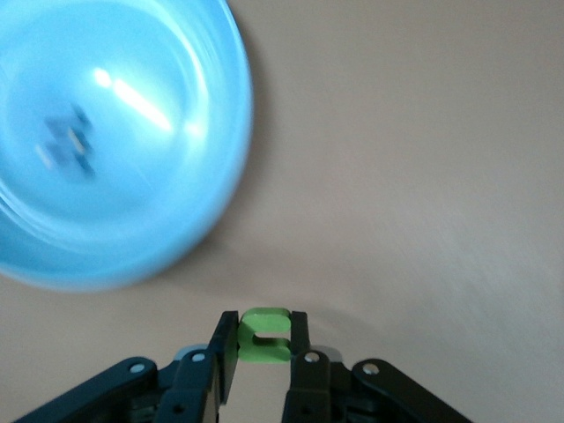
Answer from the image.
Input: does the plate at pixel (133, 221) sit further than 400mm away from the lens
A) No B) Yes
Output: A
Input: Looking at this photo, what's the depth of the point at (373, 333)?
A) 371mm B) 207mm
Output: B
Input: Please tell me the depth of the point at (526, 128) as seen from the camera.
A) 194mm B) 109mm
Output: A
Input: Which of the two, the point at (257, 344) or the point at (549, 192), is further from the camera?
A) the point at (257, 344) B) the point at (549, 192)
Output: B
